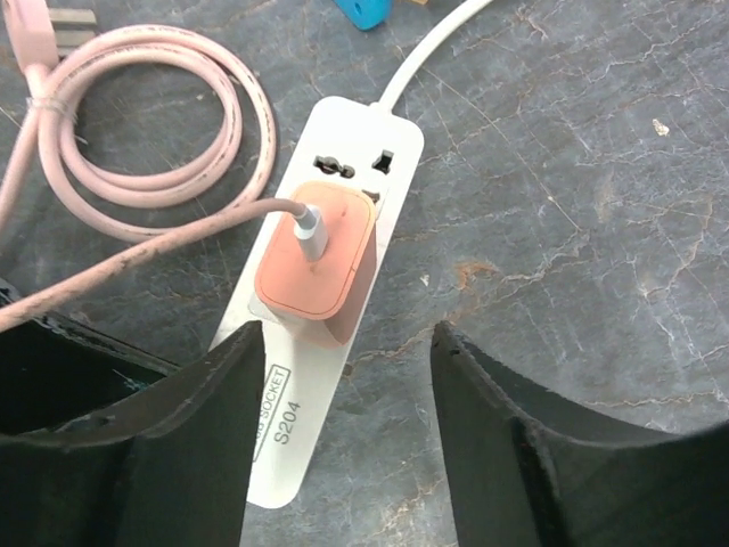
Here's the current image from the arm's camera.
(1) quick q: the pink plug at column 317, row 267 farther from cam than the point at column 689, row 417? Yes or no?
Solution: No
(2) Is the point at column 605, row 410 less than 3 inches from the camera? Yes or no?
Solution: No
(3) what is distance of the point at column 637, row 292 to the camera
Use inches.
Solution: Roughly 8.9 inches
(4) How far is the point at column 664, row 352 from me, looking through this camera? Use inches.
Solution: Roughly 8.6 inches
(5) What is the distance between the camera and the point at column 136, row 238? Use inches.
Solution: Roughly 7.9 inches
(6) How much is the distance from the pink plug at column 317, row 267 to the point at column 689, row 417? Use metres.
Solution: Roughly 0.180 metres
